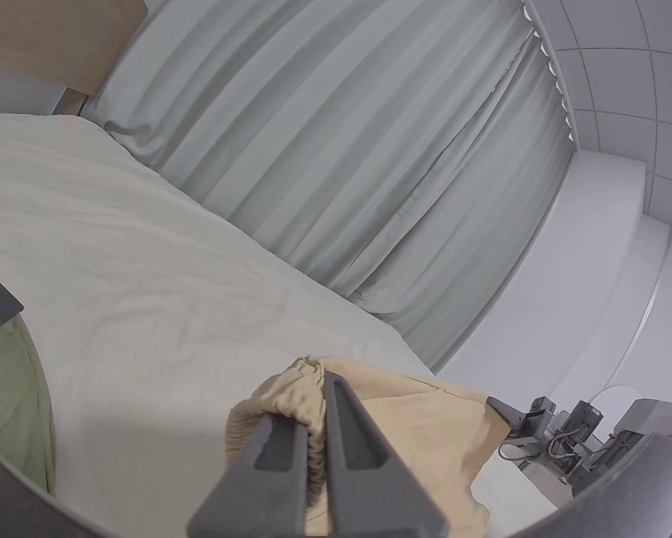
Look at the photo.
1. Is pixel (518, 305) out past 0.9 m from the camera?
Yes
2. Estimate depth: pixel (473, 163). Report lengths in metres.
It's roughly 1.292 m from the lens.
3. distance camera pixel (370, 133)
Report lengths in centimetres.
Depth: 102.2 cm.
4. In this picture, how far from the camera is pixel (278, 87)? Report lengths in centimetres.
It's about 79.8 cm away.
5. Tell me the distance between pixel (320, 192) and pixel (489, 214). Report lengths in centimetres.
It's about 120.6 cm.
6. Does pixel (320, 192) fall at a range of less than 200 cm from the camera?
Yes
